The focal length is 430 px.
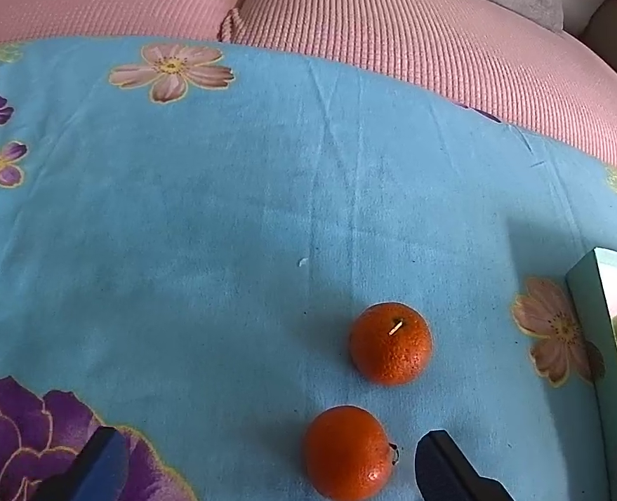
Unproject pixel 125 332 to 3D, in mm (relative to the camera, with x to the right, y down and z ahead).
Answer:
(-77, 33, 167)

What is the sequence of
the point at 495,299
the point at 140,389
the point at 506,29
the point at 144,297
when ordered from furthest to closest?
the point at 506,29 > the point at 495,299 > the point at 144,297 > the point at 140,389

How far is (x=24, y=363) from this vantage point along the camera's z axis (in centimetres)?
14.6

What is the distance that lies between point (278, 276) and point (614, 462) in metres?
0.211

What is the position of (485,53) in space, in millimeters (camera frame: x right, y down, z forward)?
(207, -234, 437)

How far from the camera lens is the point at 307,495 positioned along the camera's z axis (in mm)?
144

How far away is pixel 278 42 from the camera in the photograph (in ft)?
1.277

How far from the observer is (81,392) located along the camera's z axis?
0.481ft

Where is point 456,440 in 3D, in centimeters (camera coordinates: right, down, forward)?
(6.8, 8.2, 17.1)

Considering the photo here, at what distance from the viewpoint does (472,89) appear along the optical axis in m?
0.396

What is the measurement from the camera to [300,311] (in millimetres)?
193

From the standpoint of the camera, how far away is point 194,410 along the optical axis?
15.5 cm

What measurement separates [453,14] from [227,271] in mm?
502

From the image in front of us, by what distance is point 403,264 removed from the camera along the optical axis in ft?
0.735

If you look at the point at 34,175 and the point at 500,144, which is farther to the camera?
the point at 500,144

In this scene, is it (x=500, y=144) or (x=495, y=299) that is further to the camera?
(x=500, y=144)

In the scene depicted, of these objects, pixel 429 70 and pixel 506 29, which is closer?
pixel 429 70

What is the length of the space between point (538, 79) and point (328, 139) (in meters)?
0.345

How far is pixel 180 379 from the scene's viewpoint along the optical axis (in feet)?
0.529

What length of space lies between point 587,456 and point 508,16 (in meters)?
0.645

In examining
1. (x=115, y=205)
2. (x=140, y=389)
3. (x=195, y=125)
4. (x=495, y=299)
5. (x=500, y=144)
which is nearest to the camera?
(x=140, y=389)

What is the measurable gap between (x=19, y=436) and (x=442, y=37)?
51.2cm

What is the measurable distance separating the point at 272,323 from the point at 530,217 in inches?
8.01
